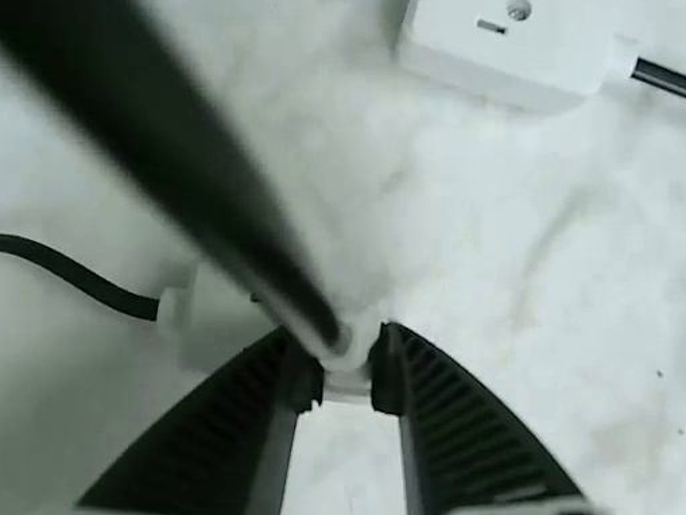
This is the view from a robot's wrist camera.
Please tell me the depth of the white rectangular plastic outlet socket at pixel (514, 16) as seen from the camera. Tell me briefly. I'd say 14.6 cm.
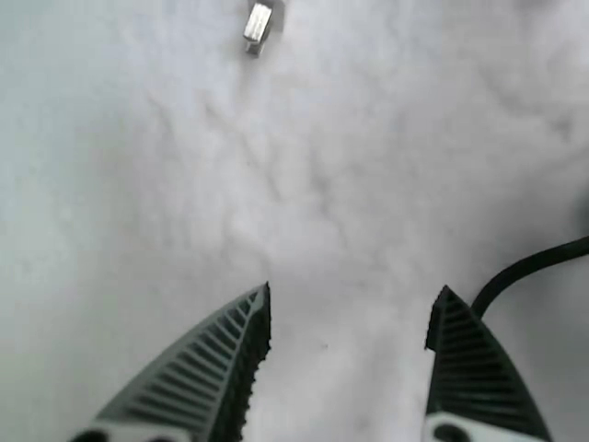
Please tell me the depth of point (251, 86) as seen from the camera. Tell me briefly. I'd say 14.4 cm.
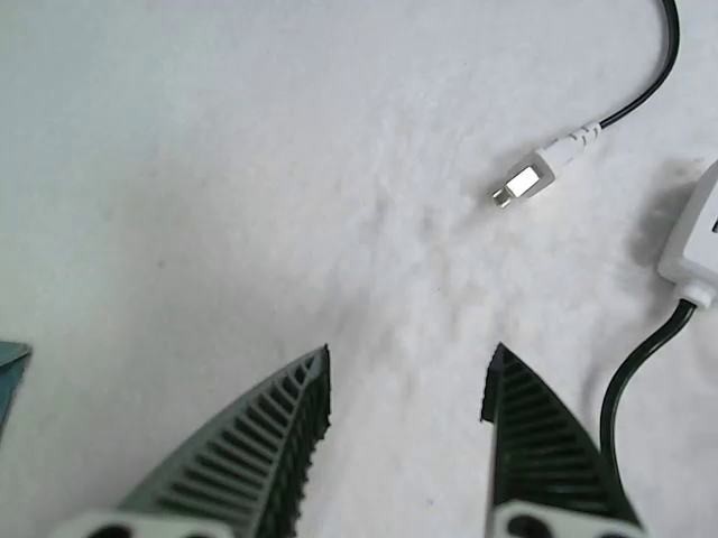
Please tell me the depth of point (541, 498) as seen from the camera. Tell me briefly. I'd say 7.9 cm.
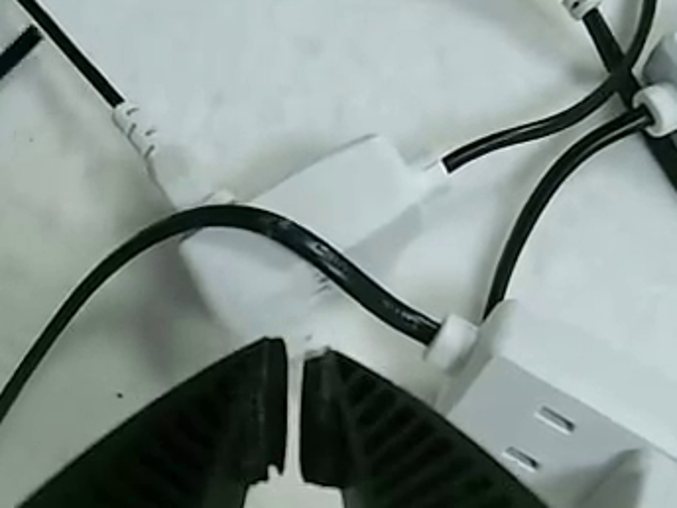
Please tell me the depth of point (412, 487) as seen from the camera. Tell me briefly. I'd say 10.5 cm.
